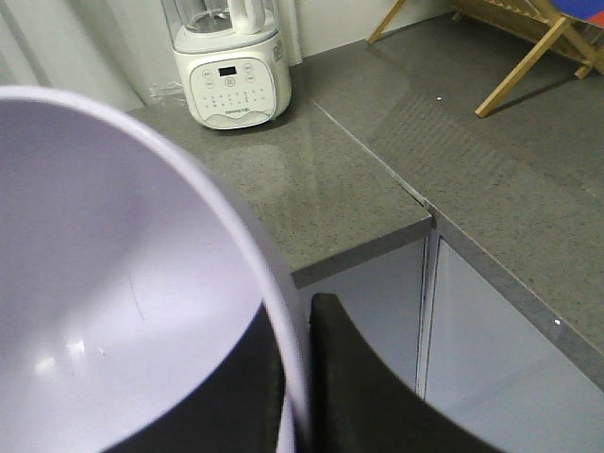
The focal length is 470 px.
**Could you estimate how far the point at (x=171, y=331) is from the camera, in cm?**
~15.6 centimeters

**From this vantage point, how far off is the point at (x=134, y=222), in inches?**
~6.0 inches

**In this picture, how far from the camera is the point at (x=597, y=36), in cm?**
~87.2 centimeters

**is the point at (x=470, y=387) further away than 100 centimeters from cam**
no

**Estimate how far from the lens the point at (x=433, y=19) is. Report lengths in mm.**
~1234 millimeters

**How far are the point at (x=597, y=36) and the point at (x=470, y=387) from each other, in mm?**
~683 millimeters

